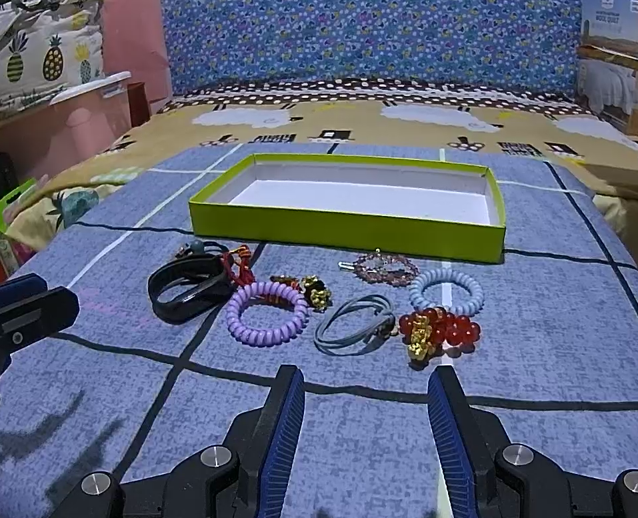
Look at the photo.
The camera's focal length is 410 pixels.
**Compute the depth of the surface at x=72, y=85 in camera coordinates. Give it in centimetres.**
99.3 centimetres.

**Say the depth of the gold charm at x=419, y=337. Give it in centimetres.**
It's about 22.5 centimetres away.

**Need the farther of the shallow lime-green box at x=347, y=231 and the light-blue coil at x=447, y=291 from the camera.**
The shallow lime-green box, I'd say.

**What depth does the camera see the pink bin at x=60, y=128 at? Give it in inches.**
Depth: 40.0 inches.

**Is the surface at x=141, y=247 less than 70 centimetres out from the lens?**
yes

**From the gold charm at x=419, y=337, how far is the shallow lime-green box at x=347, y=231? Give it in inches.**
5.2 inches

